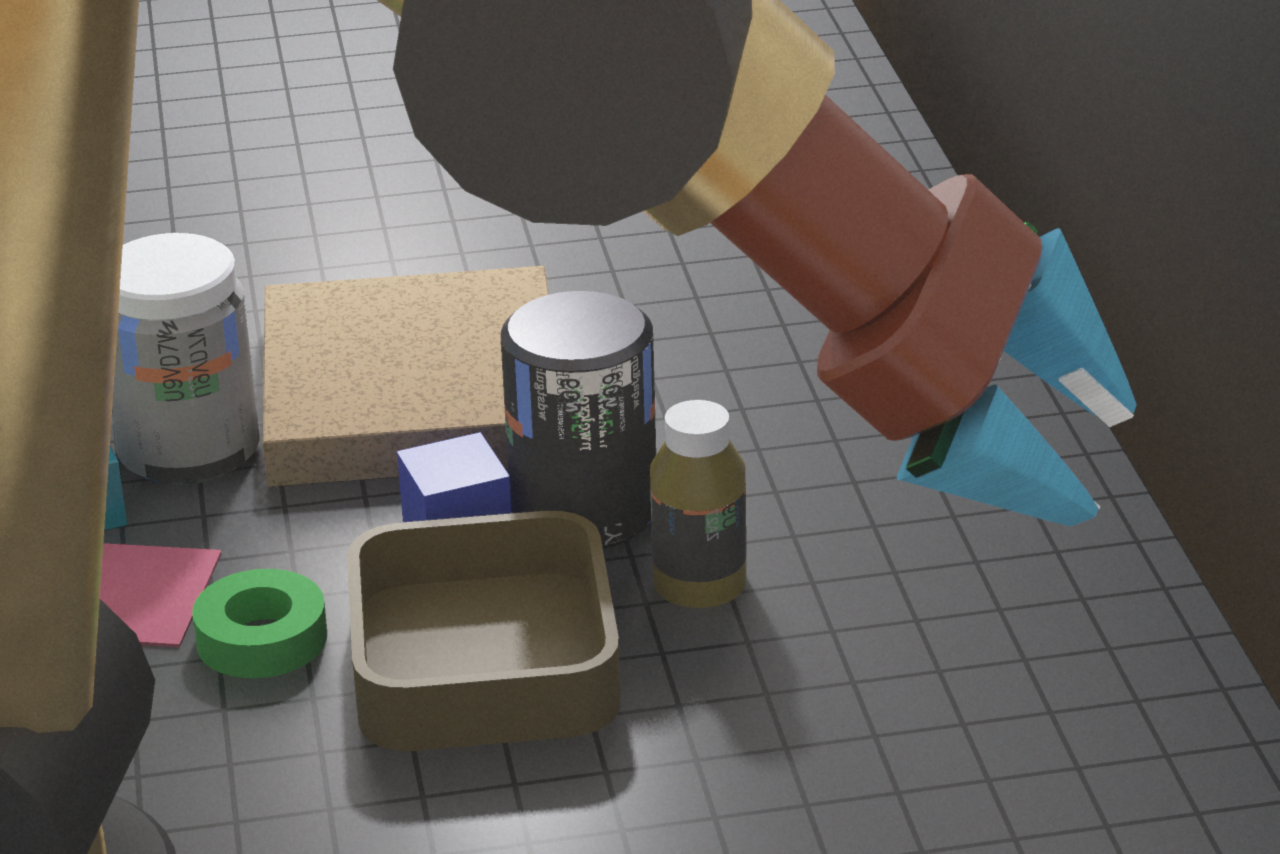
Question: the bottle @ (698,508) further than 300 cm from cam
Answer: No.

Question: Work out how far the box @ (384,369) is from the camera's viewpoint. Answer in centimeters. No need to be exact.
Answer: 157

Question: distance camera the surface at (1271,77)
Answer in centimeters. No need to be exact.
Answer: 153

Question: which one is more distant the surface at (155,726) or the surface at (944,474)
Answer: surface at (155,726)

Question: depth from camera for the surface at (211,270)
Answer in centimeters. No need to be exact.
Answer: 149

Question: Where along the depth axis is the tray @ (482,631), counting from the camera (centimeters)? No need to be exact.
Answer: 141

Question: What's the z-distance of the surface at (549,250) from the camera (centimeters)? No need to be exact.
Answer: 173

